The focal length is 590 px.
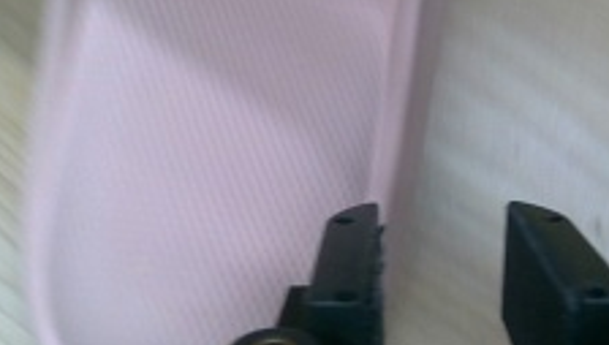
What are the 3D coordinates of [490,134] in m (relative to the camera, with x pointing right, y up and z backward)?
(0.055, 0.011, -0.169)

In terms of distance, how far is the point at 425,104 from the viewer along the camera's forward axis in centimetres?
17.2

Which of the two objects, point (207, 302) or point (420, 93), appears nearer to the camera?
point (207, 302)

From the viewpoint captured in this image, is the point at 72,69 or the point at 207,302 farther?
the point at 72,69

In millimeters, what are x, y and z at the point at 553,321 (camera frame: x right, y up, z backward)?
(33, -20, -73)

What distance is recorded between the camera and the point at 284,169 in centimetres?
15.8

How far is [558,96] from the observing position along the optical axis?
0.171 m

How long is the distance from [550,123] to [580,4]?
4.2 cm

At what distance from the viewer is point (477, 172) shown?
16.6cm

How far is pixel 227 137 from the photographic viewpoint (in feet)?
0.531

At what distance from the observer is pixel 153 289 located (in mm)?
152

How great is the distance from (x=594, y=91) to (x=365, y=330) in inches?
5.30

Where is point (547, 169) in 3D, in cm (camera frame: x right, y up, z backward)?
(7.1, 0.1, -16.5)

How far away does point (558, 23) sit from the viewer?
0.177 metres

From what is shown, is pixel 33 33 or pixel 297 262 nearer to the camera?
pixel 297 262

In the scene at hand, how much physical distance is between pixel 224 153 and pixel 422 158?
0.181ft

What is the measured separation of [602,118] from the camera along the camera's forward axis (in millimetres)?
168

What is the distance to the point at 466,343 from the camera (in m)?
0.152

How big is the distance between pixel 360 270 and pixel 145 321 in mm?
86

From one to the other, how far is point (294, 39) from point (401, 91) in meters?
0.033
